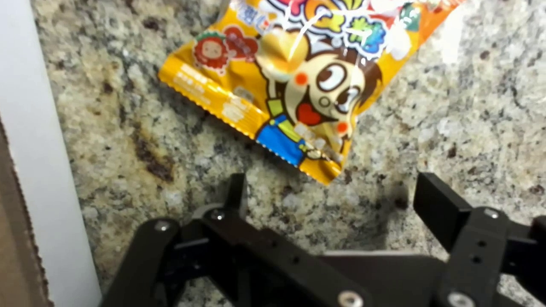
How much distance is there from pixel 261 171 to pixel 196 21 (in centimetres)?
7.6

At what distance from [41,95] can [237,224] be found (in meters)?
0.10

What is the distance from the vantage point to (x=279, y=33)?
126 millimetres

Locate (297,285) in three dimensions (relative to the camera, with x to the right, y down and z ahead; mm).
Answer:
(5, 31, 75)

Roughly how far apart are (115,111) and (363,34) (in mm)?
117

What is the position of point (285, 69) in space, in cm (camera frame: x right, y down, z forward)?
(0.4, -3.4, 12.7)

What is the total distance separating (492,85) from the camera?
0.16 meters

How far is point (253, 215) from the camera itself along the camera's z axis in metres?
0.17

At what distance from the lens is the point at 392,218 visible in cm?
17.3

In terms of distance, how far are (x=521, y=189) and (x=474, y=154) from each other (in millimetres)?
37

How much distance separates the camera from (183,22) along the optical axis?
14.0cm

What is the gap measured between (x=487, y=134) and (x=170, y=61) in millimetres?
161

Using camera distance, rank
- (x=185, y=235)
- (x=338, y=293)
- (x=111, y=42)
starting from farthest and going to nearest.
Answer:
1. (x=111, y=42)
2. (x=185, y=235)
3. (x=338, y=293)

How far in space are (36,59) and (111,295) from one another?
0.11 m

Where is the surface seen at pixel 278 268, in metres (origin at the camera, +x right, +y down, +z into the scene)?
(0.001, 0.030, 0.082)

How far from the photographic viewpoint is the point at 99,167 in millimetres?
154

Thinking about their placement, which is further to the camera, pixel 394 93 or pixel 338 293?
pixel 394 93

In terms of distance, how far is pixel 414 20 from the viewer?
0.13m

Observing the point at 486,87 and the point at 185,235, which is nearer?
the point at 185,235

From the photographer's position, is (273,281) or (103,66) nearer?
(273,281)

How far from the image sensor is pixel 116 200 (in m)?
0.16

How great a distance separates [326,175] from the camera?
14.5cm

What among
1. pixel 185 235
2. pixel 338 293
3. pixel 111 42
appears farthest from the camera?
pixel 111 42
